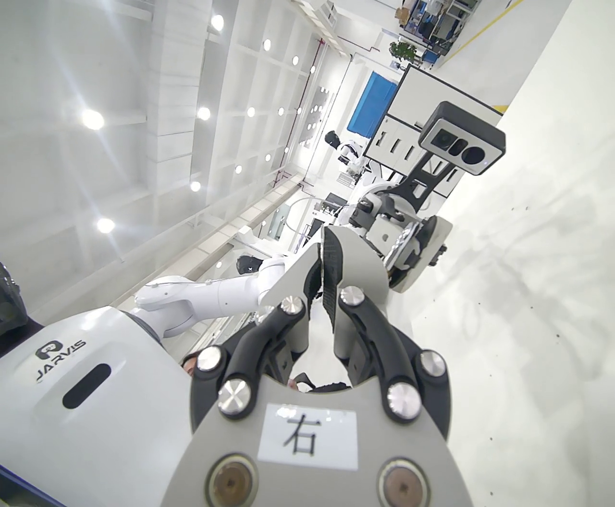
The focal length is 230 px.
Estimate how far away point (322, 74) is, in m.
6.394
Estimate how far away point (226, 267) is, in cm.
613.0
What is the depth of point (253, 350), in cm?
7.7
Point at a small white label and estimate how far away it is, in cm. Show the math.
Pixel: (298, 435)
Edge pixels: (262, 432), (357, 441)
Apparent size = √((357 − 262)² + (441 − 432)²) = 95 px
Real size ≈ 2.4 cm
Distance from the camera = focal length × real size ÷ apparent size = 230 × 2.4 ÷ 95 = 5.8 cm
